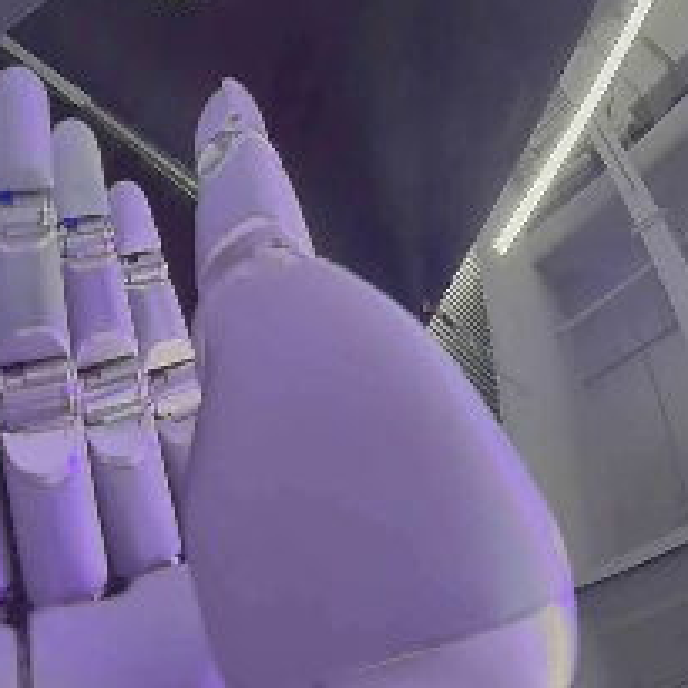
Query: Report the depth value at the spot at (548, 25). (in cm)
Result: approximately 114.3 cm
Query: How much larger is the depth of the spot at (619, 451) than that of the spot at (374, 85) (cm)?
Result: approximately 139.8 cm
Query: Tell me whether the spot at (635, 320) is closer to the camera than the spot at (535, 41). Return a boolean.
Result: false
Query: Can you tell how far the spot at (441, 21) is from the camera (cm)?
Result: approximately 106.3 cm
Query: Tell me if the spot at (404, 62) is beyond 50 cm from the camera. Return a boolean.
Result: true
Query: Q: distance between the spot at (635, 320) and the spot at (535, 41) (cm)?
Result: approximately 205.1 cm
